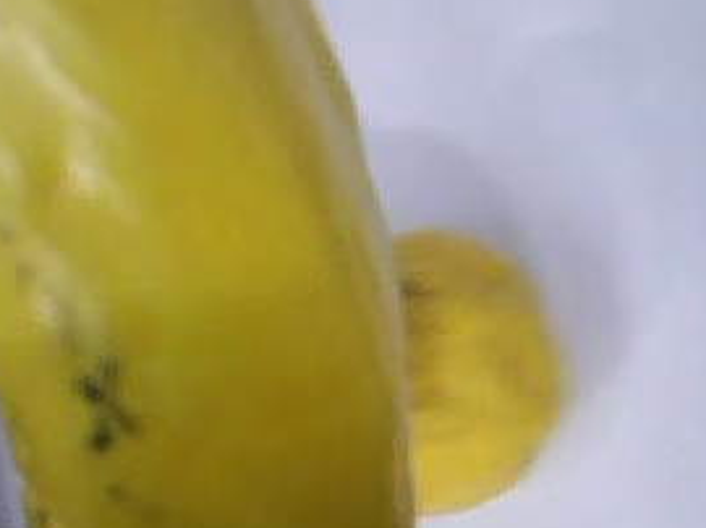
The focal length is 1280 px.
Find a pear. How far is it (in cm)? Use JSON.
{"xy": [477, 369], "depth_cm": 27.8}
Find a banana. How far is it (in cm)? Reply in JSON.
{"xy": [173, 406], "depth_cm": 8.3}
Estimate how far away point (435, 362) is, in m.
0.27
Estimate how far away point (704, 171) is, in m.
0.32
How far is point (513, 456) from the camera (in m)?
0.29
